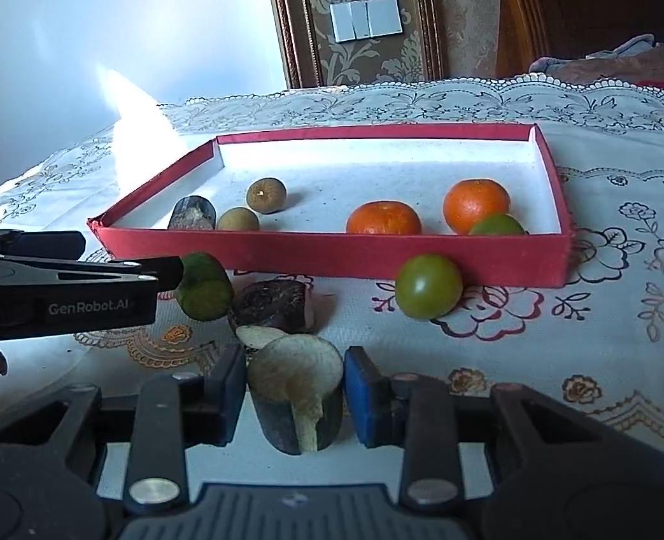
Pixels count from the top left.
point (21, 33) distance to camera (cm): 75
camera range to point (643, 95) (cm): 52
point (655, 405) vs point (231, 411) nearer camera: point (231, 411)
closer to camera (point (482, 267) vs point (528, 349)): point (528, 349)
